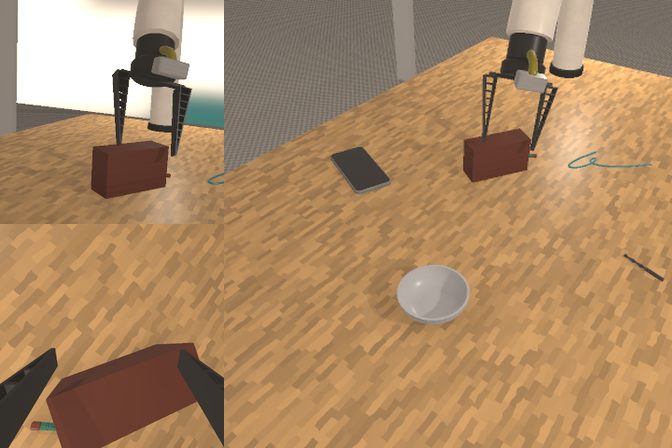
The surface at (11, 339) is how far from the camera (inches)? 6.4 in
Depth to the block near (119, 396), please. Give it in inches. 4.3 in
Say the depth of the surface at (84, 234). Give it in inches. 7.2 in
